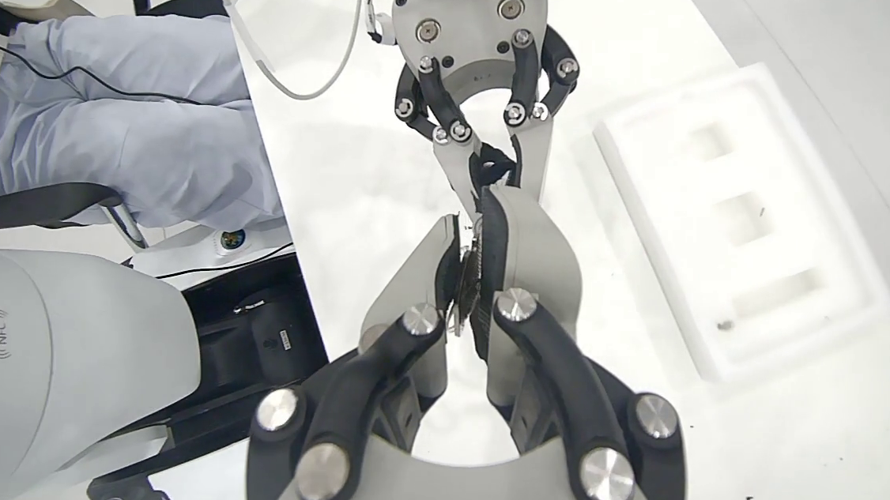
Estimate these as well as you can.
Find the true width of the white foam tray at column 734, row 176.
About 217 millimetres.
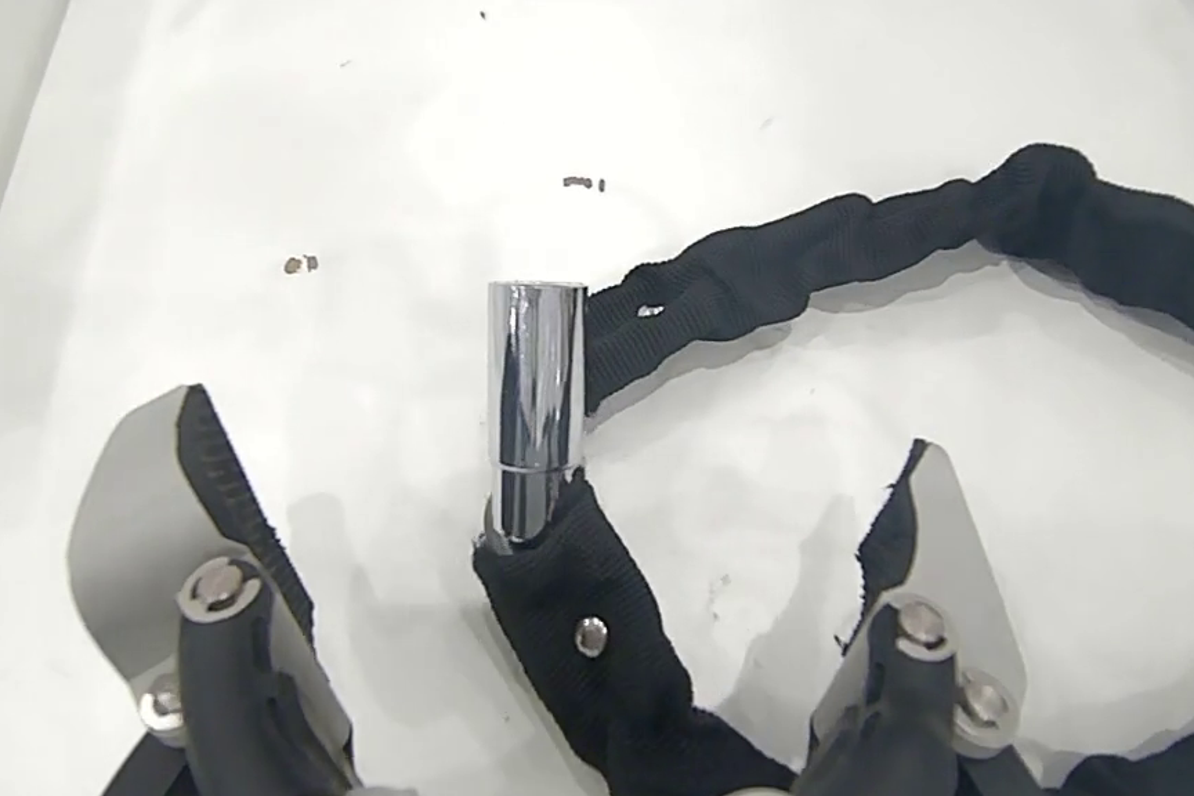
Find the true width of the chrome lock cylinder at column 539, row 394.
About 18 millimetres.
